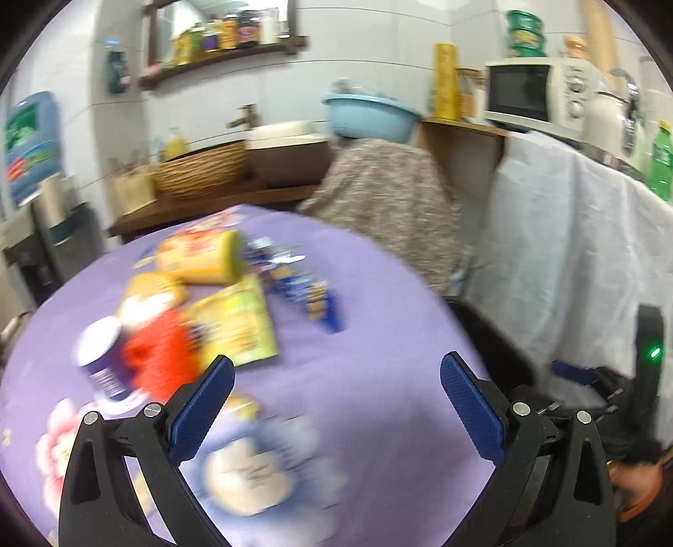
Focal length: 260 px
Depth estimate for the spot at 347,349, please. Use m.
It's about 0.227 m away.

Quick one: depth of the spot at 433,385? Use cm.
19.1 cm.

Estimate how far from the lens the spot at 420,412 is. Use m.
That's 0.173 m.

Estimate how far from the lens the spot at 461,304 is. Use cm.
Around 50.4 cm.

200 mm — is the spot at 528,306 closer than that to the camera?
no

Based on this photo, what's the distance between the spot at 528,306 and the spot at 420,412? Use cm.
Just about 49.5 cm.

